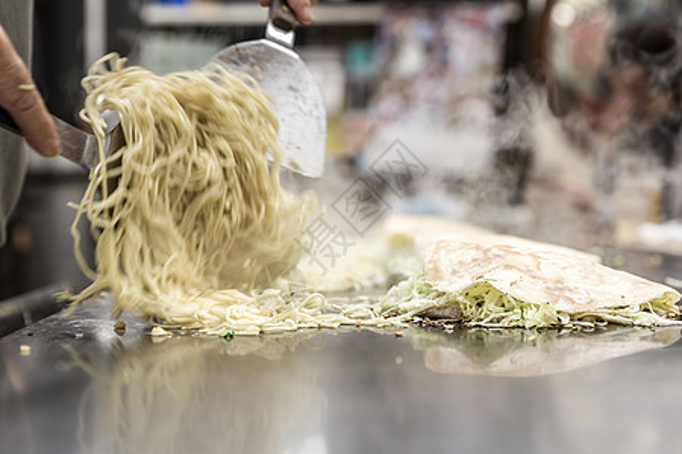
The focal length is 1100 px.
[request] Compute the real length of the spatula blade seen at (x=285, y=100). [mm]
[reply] 123 mm
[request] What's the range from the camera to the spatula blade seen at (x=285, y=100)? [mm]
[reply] 926 mm
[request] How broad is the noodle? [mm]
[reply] 169 mm
